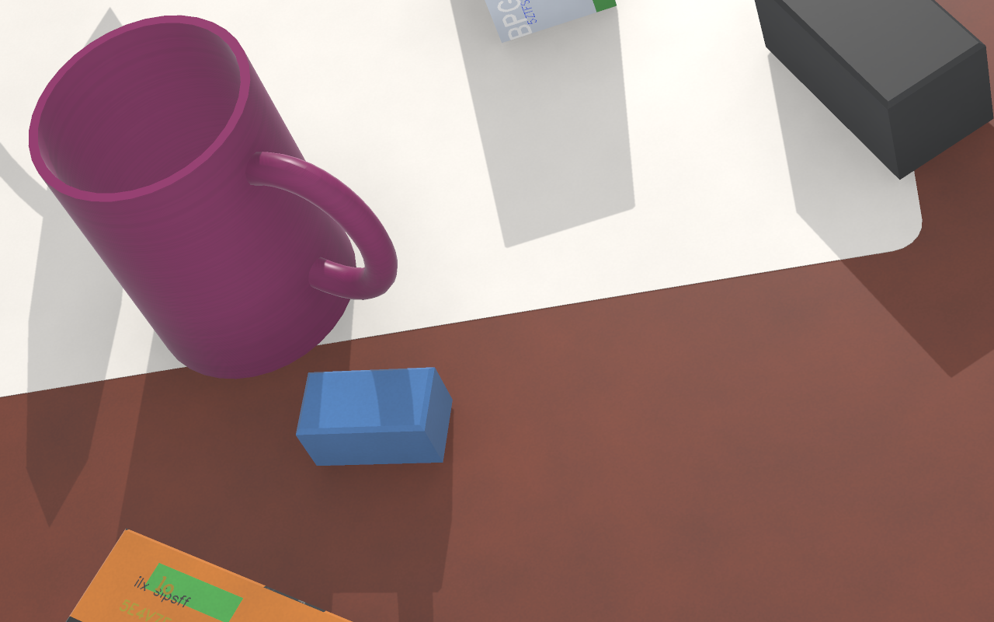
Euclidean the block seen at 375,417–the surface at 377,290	4.0cm
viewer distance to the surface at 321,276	61.9cm
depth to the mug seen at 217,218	57.9cm
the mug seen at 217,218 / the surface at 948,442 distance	21.9cm
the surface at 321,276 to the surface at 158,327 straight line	5.6cm
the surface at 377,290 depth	60.3cm
